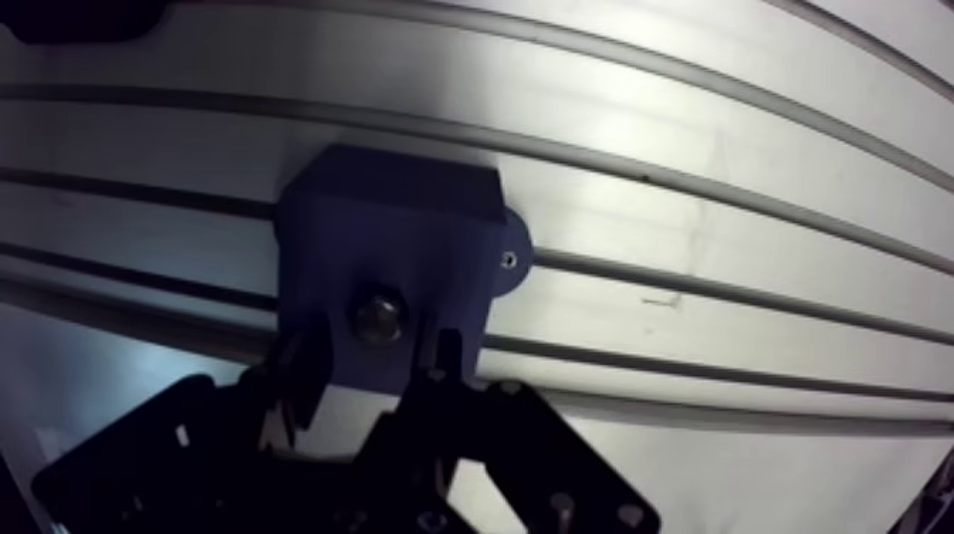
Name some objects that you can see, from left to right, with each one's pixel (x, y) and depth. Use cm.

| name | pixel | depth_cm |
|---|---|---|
| black plastic part | [375, 242] | 17.2 |
| metal bolt | [378, 320] | 17.5 |
| metal bolt | [564, 504] | 9.1 |

